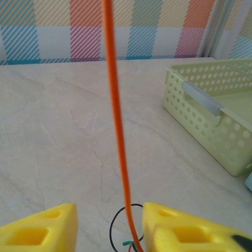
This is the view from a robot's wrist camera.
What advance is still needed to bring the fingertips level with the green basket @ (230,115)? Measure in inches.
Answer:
About 7.3in, forward only.
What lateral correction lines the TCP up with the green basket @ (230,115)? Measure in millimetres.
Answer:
For the green basket @ (230,115): 153mm right.
